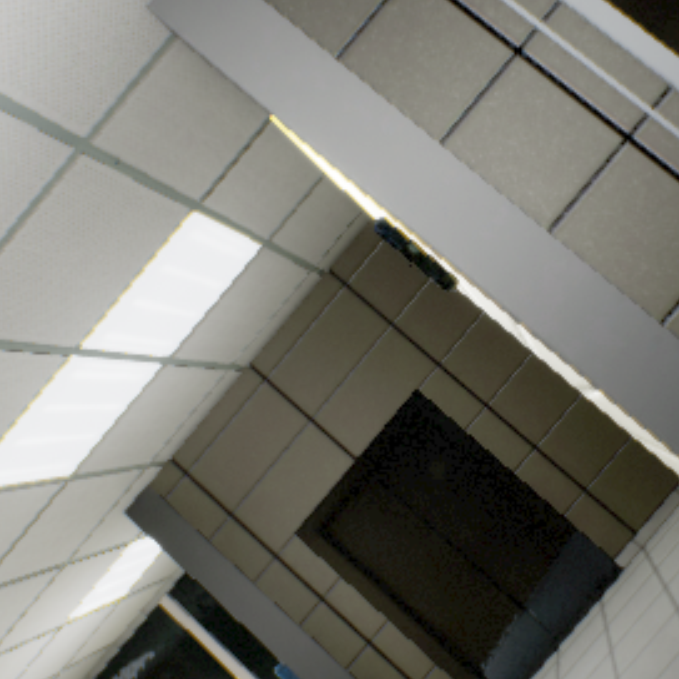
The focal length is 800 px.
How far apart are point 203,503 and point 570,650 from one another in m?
3.11

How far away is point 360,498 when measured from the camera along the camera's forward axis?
6.49m

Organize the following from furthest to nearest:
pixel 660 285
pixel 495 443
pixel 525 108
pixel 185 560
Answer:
pixel 185 560
pixel 495 443
pixel 525 108
pixel 660 285

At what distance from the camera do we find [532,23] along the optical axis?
108 inches

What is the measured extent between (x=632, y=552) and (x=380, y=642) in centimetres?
208

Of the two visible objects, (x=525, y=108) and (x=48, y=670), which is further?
(x=48, y=670)

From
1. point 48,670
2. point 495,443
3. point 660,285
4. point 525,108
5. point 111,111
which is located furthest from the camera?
point 48,670

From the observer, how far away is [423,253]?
4311mm

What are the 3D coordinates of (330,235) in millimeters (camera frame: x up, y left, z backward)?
(772, 18, -6097)

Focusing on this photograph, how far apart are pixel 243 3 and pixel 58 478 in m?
3.53

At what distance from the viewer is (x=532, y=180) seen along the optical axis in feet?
8.94

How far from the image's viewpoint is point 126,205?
154 inches

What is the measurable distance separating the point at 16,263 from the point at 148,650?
743cm

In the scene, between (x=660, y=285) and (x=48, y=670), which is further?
(x=48, y=670)

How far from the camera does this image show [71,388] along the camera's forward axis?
4753 millimetres

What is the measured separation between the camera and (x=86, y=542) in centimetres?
669

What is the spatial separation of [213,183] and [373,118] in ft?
5.53

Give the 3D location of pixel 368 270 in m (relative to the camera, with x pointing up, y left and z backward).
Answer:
(0.55, -0.28, -6.50)

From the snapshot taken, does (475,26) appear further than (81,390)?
No

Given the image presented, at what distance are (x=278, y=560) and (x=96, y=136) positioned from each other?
4.04 meters

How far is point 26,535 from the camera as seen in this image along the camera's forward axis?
18.7 feet

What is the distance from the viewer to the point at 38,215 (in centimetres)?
353

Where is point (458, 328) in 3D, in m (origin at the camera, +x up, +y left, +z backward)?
(0.09, -0.97, -6.26)
